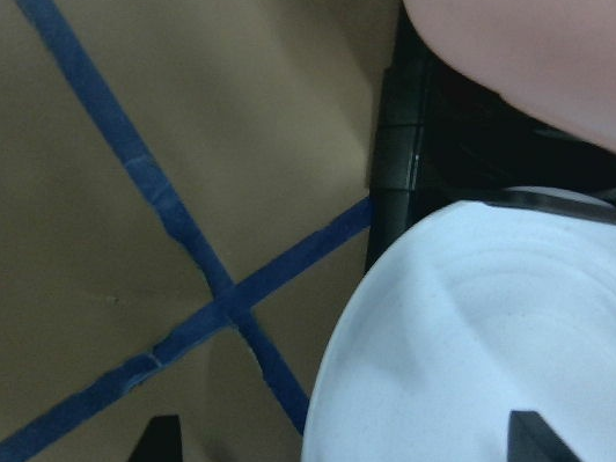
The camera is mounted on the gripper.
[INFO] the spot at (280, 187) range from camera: 19.1 cm
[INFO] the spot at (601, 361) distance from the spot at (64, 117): 22.6 cm
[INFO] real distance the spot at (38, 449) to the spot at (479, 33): 18.2 cm
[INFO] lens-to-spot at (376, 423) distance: 18.7 cm
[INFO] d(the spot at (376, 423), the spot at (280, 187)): 8.9 cm
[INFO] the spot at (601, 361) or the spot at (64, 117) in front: the spot at (64, 117)
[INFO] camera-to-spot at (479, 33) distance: 15.3 cm
